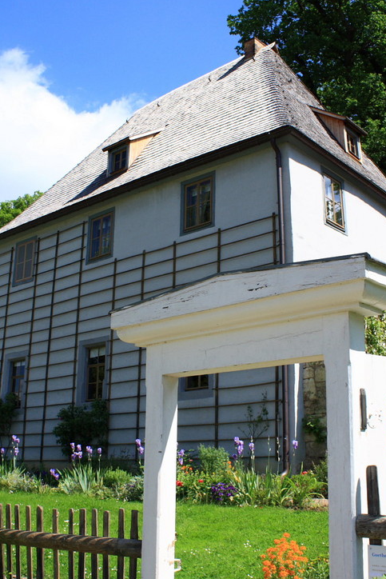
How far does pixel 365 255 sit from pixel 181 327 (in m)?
1.12

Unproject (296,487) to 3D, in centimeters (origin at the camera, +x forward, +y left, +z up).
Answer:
(973, -154, -295)

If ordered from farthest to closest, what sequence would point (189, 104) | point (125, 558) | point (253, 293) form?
1. point (189, 104)
2. point (125, 558)
3. point (253, 293)

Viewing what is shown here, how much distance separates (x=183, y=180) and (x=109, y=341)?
14.2 feet

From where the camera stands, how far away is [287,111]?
1473cm

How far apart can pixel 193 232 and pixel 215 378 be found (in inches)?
139

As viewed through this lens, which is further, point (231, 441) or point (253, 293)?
point (231, 441)

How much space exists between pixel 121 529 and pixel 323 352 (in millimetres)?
1823

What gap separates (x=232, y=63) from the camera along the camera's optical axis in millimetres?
19649

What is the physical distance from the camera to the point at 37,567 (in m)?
4.21

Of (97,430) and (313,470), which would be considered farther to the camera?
(97,430)

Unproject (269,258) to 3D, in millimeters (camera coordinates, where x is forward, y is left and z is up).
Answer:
(13155, -1540, 616)

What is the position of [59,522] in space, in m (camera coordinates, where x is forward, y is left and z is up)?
(8.42, 1.72, -3.00)

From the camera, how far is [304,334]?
9.62 ft

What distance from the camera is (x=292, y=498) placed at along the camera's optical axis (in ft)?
31.3

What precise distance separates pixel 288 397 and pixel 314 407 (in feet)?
2.04

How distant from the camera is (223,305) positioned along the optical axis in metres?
3.19

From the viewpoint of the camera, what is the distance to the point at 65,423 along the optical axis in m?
15.9

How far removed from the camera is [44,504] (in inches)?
393

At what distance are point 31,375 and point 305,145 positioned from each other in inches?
383

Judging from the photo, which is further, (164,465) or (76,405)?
(76,405)

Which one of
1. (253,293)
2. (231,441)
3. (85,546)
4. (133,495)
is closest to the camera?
(253,293)

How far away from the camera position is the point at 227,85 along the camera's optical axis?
17963mm
